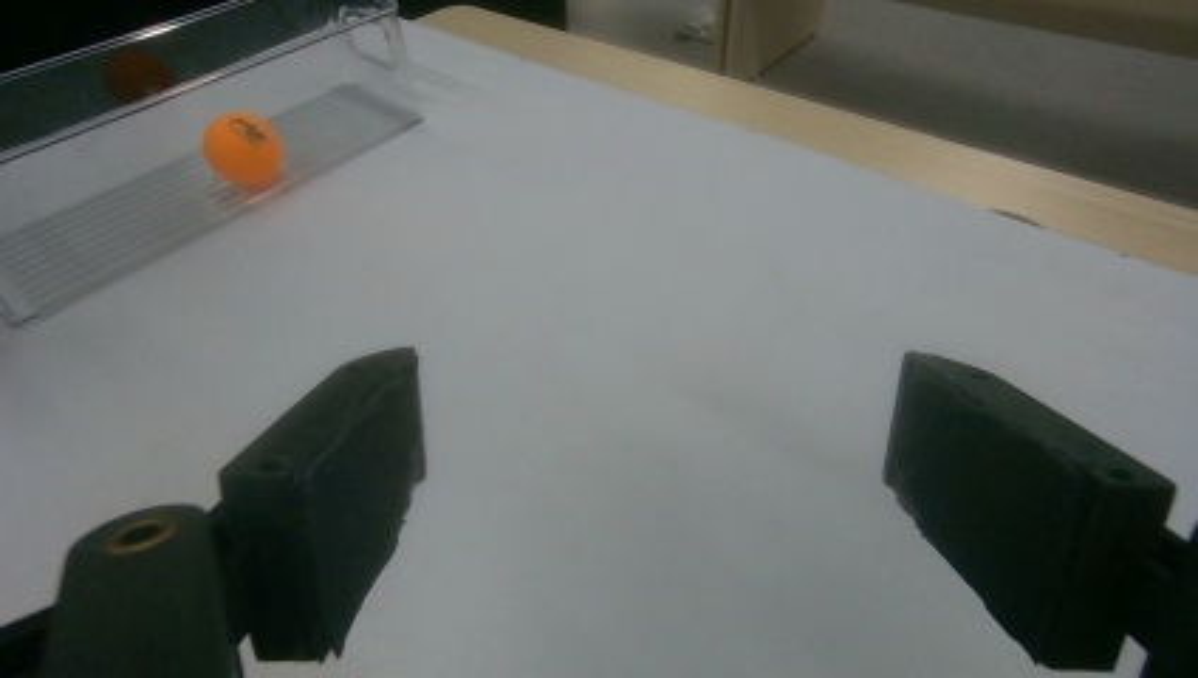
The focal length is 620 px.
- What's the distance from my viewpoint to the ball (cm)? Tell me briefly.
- Around 34 cm.
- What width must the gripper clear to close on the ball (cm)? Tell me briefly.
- Looks like 4 cm.
